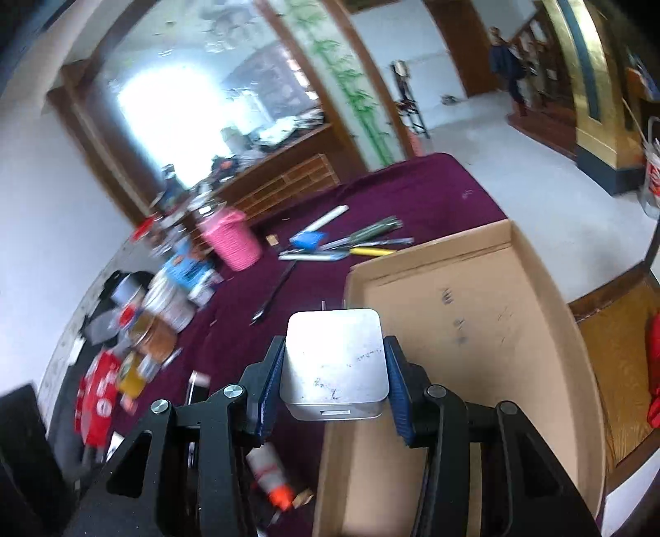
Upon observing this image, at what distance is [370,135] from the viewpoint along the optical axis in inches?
43.96

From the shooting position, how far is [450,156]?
1.545 ft

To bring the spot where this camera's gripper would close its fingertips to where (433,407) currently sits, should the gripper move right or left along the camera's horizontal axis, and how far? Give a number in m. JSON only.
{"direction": "right", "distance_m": 0.032}

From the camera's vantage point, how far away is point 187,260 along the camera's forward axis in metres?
0.508

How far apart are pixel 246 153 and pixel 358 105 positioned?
58.4 cm

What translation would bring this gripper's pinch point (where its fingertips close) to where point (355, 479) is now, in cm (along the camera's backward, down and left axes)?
(-4.0, 13.7, -1.9)

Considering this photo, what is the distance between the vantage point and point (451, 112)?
2924mm

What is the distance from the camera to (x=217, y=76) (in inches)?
47.33

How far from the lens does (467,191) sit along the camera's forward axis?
0.361m

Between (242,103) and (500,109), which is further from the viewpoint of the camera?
(500,109)

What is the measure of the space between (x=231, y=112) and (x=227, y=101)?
0.156 meters

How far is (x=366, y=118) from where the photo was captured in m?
1.056

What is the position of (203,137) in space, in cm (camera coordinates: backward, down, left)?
(-123.6, -86.6, 78.4)

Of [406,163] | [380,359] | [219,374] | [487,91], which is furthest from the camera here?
[487,91]

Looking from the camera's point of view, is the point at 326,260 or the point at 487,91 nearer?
the point at 326,260

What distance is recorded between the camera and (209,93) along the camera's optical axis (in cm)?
114.8

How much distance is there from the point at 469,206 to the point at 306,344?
34.8 cm

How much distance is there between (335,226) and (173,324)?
1.343 feet

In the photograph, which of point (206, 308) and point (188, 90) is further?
point (188, 90)

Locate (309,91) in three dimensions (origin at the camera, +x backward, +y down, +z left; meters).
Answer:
(-0.929, -0.862, 0.100)

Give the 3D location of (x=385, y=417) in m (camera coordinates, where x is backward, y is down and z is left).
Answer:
(-0.203, 0.124, -0.048)

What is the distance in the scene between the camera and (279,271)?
0.464 metres

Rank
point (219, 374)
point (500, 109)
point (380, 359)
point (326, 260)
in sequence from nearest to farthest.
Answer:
point (380, 359)
point (219, 374)
point (326, 260)
point (500, 109)

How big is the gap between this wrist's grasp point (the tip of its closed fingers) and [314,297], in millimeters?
242

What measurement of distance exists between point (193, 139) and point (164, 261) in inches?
51.01

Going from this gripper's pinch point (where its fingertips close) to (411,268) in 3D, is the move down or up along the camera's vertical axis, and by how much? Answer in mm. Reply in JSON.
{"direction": "up", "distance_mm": 50}

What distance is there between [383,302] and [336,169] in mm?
979
